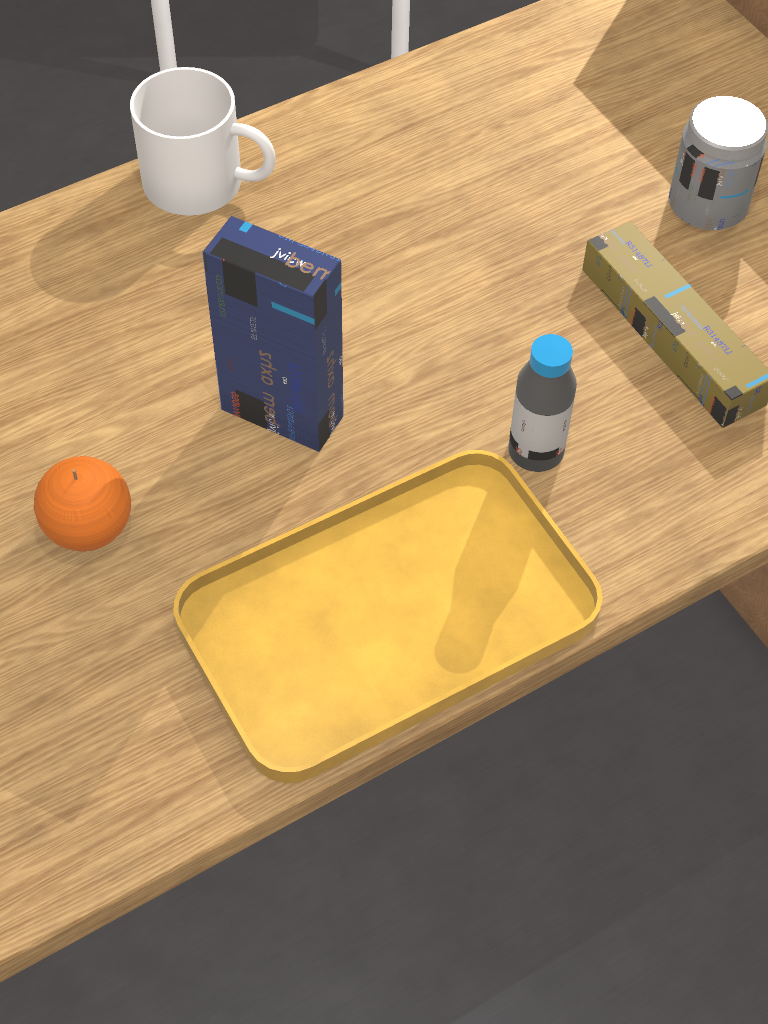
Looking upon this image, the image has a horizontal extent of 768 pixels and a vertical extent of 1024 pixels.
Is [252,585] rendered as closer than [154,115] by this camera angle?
Yes

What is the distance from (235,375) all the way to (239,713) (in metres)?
0.27

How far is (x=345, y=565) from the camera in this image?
116.4 centimetres

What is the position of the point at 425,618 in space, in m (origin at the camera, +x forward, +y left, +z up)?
(1.140, -0.030, -0.077)

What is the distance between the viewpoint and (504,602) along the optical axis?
1.15 meters

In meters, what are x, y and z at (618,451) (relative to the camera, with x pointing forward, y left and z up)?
(1.229, -0.183, 0.047)

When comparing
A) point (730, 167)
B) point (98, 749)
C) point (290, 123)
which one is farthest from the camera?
point (290, 123)

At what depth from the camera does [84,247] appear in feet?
4.40

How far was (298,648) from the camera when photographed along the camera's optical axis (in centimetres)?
112.5

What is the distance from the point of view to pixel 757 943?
71.32 inches

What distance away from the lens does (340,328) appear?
3.776ft

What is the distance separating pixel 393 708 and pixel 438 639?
64 millimetres

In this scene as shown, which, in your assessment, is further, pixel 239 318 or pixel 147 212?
pixel 147 212

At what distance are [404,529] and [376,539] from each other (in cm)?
2.3

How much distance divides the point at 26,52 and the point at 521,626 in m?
1.87

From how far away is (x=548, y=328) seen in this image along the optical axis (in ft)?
4.26

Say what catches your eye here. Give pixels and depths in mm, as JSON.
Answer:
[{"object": "tray", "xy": [384, 613], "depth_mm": 1141}, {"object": "mug", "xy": [197, 159], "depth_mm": 1311}]

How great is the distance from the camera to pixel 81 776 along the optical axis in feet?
3.51
